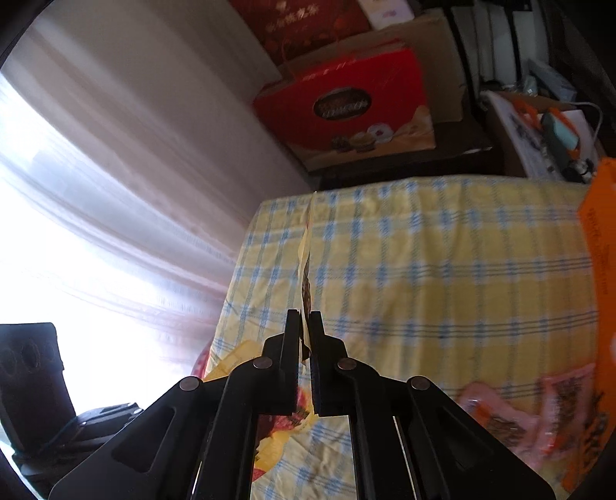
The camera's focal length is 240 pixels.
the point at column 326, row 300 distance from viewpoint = 208 millimeters
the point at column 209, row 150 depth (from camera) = 301 millimeters
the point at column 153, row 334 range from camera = 368 millimeters
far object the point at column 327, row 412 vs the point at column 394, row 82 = the point at column 394, row 82
